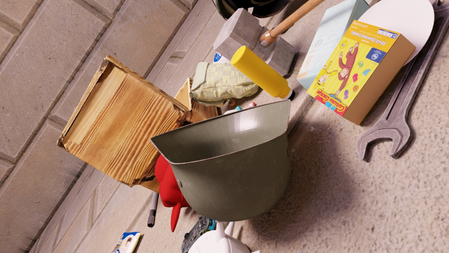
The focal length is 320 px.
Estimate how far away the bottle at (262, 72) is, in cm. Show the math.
Endpoints: (235, 52), (292, 98)
Real size ≈ 14.5 cm
Size in the image = √((292 − 235)² + (98 − 52)²) = 73 px
Depth = focal length × real size / size in the image = 320 × 14.5 / 73 = 63.6 cm
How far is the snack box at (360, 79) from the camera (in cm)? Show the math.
Endpoints: (388, 29), (333, 111)
Real size ≈ 14.3 cm
Size in the image = √((388 − 333)² + (111 − 29)²) = 99 px
Depth = focal length × real size / size in the image = 320 × 14.3 / 99 = 46.2 cm
